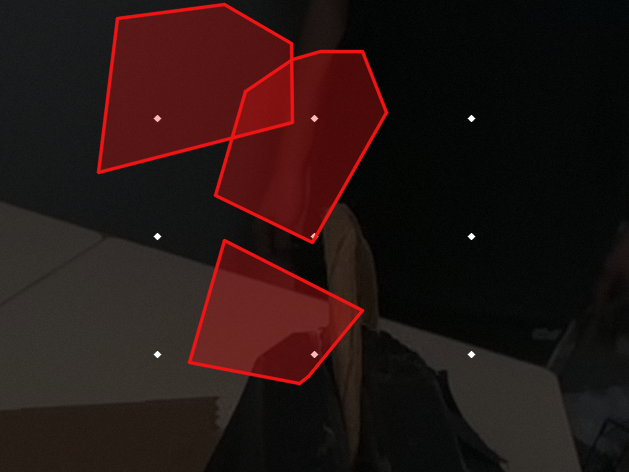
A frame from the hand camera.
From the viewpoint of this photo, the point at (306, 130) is 90.7 centimeters away.
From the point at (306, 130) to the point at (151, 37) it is 21.7 centimeters.
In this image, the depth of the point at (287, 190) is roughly 91.3 centimeters.
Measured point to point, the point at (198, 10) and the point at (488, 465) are 90.4 centimeters apart.
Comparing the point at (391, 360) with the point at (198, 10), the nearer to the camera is the point at (391, 360).
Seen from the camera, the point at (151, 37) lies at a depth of 91.8 centimeters.
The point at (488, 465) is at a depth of 7.1 centimeters.
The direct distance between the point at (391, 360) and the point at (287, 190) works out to 83.7 centimeters.
